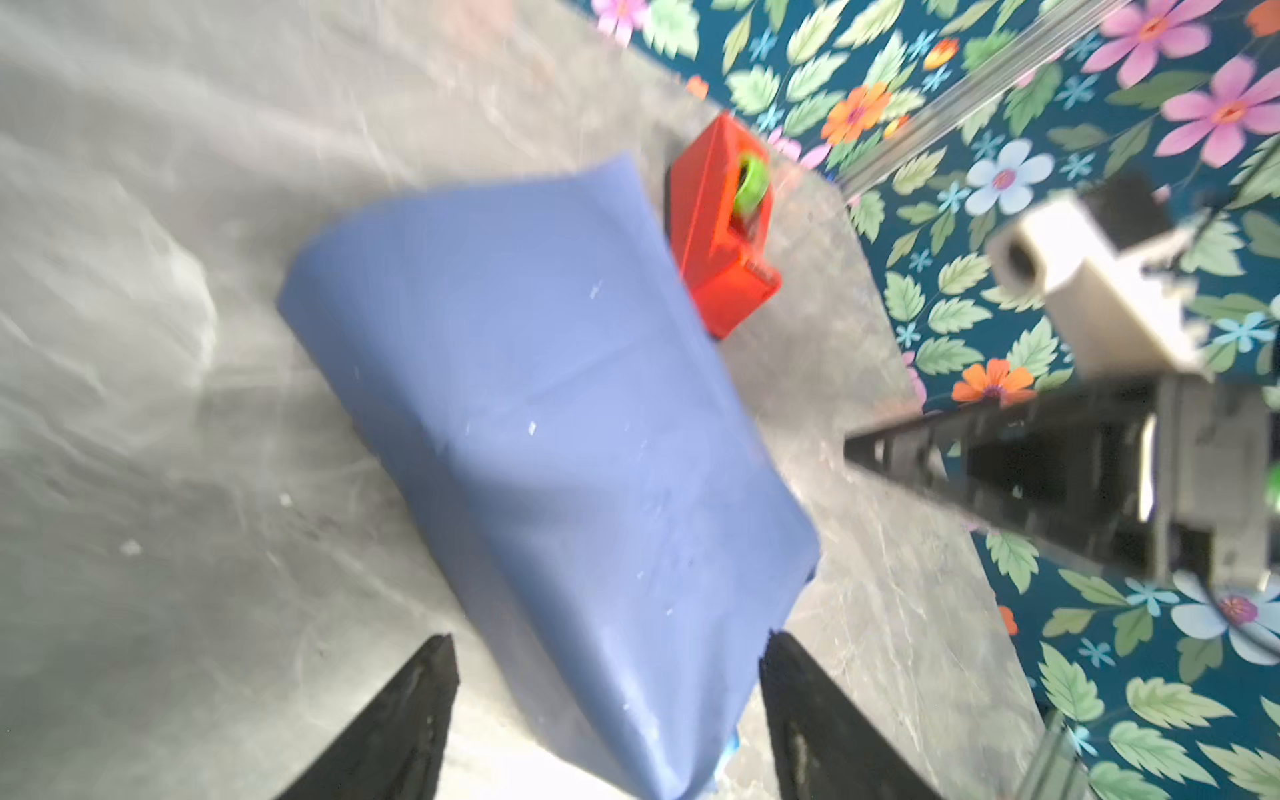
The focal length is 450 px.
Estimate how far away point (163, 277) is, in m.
0.166
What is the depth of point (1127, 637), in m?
0.506
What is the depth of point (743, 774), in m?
0.246
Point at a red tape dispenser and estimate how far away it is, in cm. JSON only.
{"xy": [717, 181], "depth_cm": 33.6}
